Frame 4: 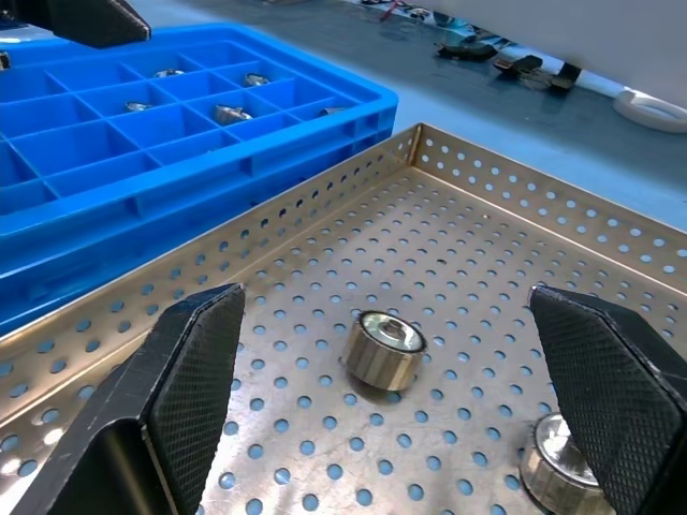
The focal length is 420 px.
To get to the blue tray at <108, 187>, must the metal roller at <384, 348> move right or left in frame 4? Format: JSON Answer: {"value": "left"}
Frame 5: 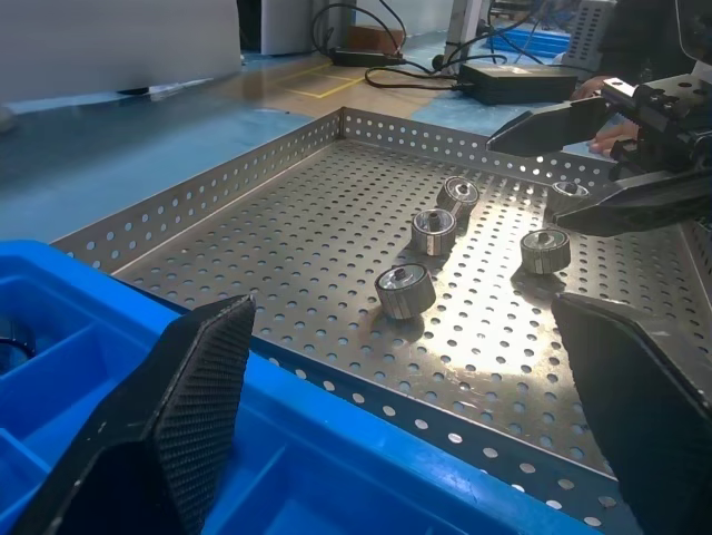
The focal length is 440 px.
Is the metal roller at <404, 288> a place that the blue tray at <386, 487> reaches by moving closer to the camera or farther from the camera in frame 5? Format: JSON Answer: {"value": "farther"}
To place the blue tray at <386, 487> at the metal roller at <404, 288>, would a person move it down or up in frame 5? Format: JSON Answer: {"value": "up"}
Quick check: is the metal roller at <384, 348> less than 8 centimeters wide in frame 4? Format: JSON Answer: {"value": true}
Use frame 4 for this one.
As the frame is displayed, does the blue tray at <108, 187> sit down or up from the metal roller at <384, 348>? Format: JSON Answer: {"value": "up"}
